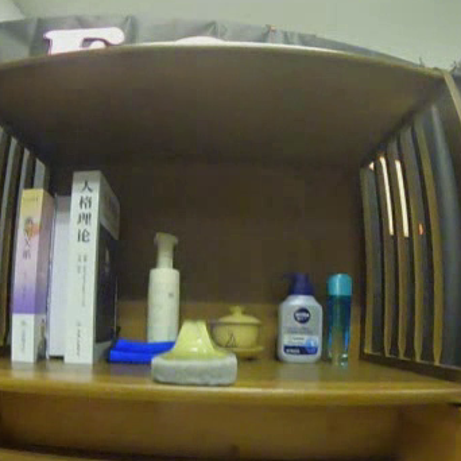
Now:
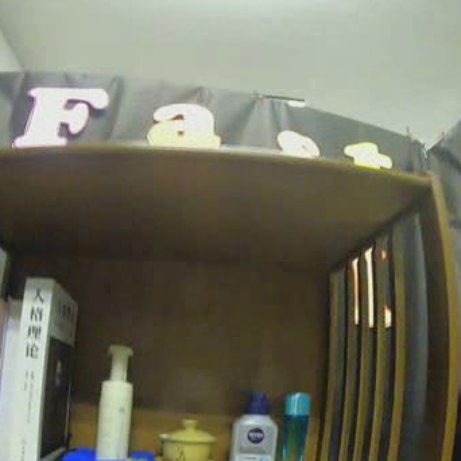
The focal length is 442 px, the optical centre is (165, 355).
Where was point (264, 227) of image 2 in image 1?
[293, 121]
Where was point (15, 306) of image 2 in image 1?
[63, 201]
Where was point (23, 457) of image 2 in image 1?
[79, 341]
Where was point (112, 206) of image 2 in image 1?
[149, 106]
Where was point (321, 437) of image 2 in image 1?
[364, 323]
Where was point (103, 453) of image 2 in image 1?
[154, 337]
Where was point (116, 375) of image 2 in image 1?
[163, 263]
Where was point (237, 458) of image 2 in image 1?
[286, 339]
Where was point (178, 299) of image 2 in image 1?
[216, 198]
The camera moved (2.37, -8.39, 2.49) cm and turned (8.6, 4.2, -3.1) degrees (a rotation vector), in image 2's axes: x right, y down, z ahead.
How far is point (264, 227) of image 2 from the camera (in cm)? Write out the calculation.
Same point in image 1: (293, 121)
Lens distortion: too large to triangulate
Estimated depth ≈ 53.0 cm
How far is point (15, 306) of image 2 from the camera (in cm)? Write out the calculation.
Same point in image 1: (63, 201)
Lens distortion: too large to triangulate
Estimated depth ≈ 53.5 cm
